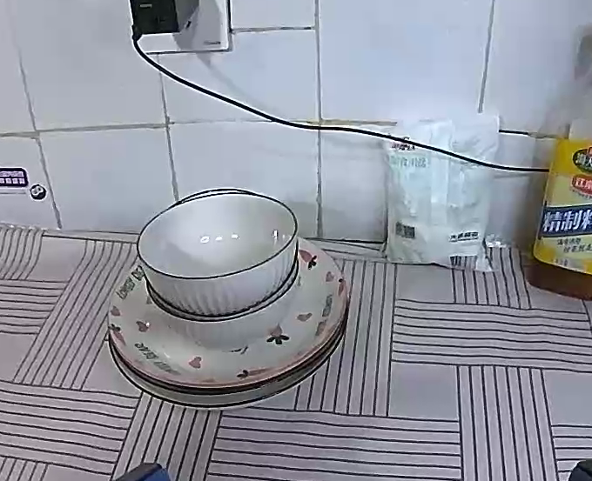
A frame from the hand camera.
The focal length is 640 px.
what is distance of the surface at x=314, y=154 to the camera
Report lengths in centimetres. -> 62.5 centimetres.
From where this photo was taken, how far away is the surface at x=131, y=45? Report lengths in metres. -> 0.581 metres.
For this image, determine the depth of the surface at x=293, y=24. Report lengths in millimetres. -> 552 millimetres.
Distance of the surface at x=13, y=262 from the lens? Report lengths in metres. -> 0.667 metres.
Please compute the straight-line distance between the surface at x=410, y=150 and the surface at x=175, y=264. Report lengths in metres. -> 0.231 metres.
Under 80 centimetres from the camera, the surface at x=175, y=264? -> Yes.
